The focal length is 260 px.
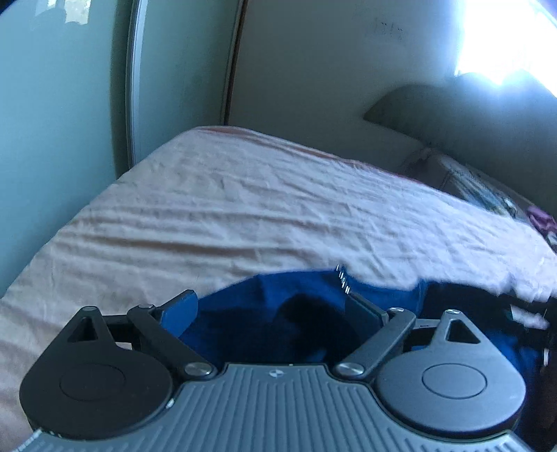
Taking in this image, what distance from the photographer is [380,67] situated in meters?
1.021

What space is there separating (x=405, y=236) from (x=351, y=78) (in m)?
1.084

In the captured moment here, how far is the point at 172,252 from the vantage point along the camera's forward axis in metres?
0.242

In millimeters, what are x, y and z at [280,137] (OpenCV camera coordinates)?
(21, -524, 1362)

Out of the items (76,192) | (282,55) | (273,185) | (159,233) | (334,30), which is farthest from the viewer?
(282,55)

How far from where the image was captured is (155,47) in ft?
1.861

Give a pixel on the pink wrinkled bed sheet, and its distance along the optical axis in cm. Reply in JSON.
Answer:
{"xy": [226, 208], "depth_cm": 31.9}

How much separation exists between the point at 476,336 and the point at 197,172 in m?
0.382

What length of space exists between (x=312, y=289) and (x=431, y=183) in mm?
1067

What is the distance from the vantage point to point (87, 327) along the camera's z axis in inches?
3.02

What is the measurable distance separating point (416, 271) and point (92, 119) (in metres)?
0.766

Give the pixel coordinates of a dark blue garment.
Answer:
(278, 312)

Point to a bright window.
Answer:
[505, 42]

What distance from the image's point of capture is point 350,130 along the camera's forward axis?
1.247 m

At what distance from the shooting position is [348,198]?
1.328 feet

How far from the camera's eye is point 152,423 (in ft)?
0.123

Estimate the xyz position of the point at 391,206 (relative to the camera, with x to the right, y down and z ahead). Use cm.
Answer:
(20.1, -4.6, 42.2)

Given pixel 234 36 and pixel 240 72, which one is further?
pixel 240 72

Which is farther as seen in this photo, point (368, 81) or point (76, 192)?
point (368, 81)

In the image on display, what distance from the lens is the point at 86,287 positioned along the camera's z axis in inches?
7.24

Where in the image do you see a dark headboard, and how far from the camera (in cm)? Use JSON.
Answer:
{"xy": [469, 114], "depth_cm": 99.4}
